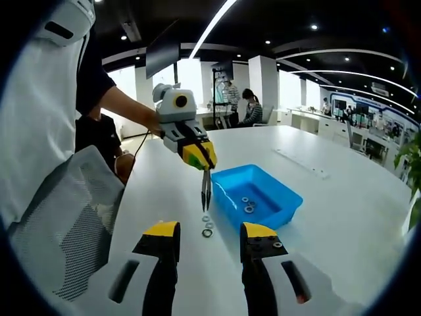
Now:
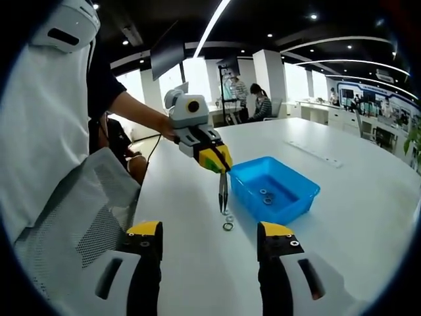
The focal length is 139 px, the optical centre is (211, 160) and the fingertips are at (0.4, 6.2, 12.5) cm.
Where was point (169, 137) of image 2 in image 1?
[155, 133]
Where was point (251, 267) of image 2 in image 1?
[231, 274]
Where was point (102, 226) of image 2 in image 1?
[86, 225]
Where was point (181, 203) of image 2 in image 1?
[163, 205]
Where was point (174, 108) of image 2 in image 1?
[162, 102]
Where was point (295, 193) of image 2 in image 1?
[277, 203]
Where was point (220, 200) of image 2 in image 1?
[202, 199]
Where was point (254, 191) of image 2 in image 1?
[235, 199]
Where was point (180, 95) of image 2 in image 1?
[168, 90]
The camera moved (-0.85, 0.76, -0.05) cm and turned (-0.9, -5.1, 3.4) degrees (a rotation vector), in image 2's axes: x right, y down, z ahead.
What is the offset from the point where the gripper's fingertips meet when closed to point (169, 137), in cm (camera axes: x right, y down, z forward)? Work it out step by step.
Same point in image 1: (155, 133)
Lens distortion: small
Without the rotation = (155, 133) rotated by (0.9, 5.1, -3.4) degrees = (167, 135)
Parallax in x = 167 - 169 = -2 px, too small to triangulate
Estimated depth ~ 29.1 cm
Right of the camera ~ -9.2 cm
Down from the camera ~ -5.0 cm
From the fingertips = (right, down, depth) - fingertips = (-9.2, -5.0, 29.1) - (0.4, 6.2, 12.5) = (-9.6, -11.2, 16.6) cm
Is that point where the fingertips would close? no
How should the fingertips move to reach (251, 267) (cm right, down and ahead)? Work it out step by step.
Same point in image 1: (231, 274)
Lens distortion: too large to triangulate
Estimated depth ~ 14.3 cm
Right of the camera ~ 5.5 cm
Down from the camera ~ 14.6 cm
From the fingertips = (right, down, depth) - fingertips = (5.5, 14.6, 14.3) - (0.4, 6.2, 12.5) = (5.1, 8.4, 1.8) cm
Is that point where the fingertips would close? no
